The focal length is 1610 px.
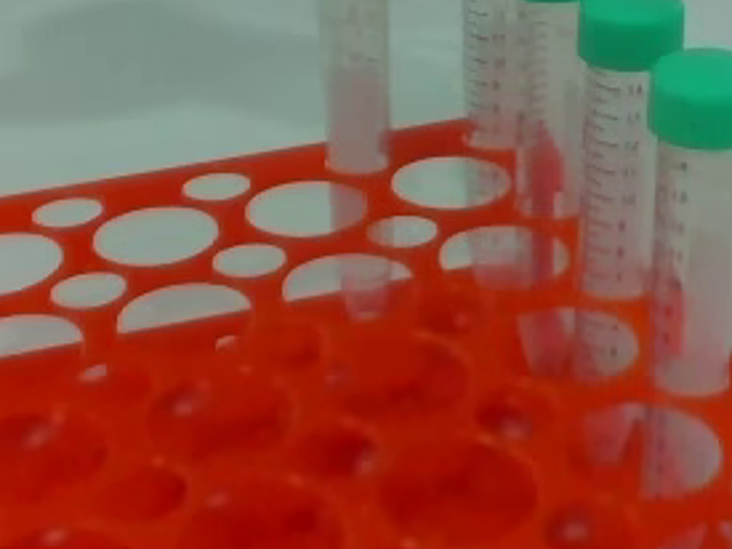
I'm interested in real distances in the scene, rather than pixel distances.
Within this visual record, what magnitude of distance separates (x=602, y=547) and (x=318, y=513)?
0.052m

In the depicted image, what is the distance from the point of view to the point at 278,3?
64.8 centimetres

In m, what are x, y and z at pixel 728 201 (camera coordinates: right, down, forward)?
(0.067, -0.014, 0.297)

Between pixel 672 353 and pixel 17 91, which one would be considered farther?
pixel 17 91

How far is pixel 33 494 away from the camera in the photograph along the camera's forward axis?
1.038 feet

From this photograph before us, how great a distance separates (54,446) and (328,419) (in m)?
0.055

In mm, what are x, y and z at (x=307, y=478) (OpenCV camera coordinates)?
(-11, 38, 301)

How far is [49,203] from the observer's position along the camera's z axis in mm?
390

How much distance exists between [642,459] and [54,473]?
11.7cm

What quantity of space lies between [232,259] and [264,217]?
0.104 feet

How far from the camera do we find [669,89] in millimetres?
286

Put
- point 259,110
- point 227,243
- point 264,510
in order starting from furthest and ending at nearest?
point 259,110, point 227,243, point 264,510

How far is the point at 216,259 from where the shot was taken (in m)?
0.398

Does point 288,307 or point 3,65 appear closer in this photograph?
point 288,307

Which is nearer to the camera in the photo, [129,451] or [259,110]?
[129,451]

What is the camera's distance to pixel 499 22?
385mm

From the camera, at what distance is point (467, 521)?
0.996 feet

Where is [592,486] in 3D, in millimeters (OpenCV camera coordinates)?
(42, 39, 300)

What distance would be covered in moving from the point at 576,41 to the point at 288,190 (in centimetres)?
13.0

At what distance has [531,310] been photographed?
353 mm

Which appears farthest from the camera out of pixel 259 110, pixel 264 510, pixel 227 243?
pixel 259 110

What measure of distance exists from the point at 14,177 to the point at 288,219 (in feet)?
0.460

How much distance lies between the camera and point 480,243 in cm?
38.4
